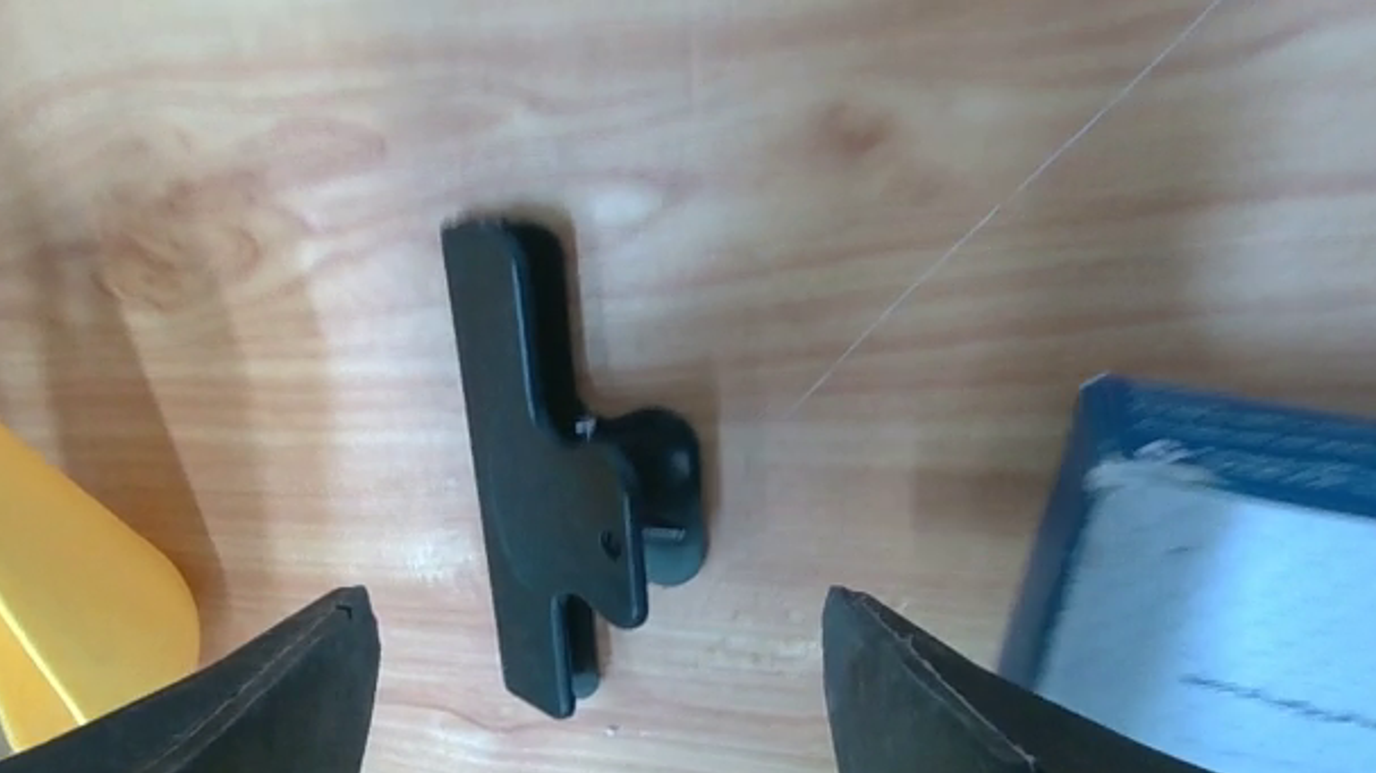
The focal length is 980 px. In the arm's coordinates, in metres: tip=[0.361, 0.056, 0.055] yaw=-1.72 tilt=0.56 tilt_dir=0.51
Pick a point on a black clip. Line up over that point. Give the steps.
Black clip: at (583, 479)
Going straight down, the gripper lands at: (613, 545)
Error right in the picture ≈ -0.007 m
Error up in the picture ≈ 0.010 m
Picture right, in the arm's axes = (cos(yaw), sin(yaw)) = (cos(-1.72), sin(-1.72)) = (-0.149, -0.989)
Picture up, in the arm's axes = (-sin(yaw), cos(yaw)) = (0.989, -0.149)
Move = error right × picture right + error up × picture up = -0.007 × (-0.149, -0.989) + 0.010 × (0.989, -0.149) = (0.011, 0.005) m
Target = tip + move = (0.361, 0.056) + (0.011, 0.005) = (0.372, 0.061) m
Length of the move = √(0.011² + 0.005²) = 0.012 m
Lined up before the move (within 0.02 m)? 0.012 < 0.02, so yes
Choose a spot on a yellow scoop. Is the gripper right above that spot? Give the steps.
Yellow scoop: at (69, 601)
Going straight down, the gripper lands at: (613, 545)
Error right in the picture ≈ -0.105 m
Error up in the picture ≈ -0.019 m
Picture right, in the arm's axes = (cos(yaw), sin(yaw)) = (cos(-1.72), sin(-1.72)) = (-0.149, -0.989)
Picture up, in the arm's axes = (-sin(yaw), cos(yaw)) = (0.989, -0.149)
Move = error right × picture right + error up × picture up = -0.105 × (-0.149, -0.989) + (-0.019) × (0.989, -0.149) = (-0.003, 0.107) m
Target = tip + move = (0.361, 0.056) + (-0.003, 0.107) = (0.358, 0.163) m
Length of the move = √((-0.003)² + 0.107²) = 0.107 m
Lined up (within 0.02 m)? 0.107 ≥ 0.02, so no
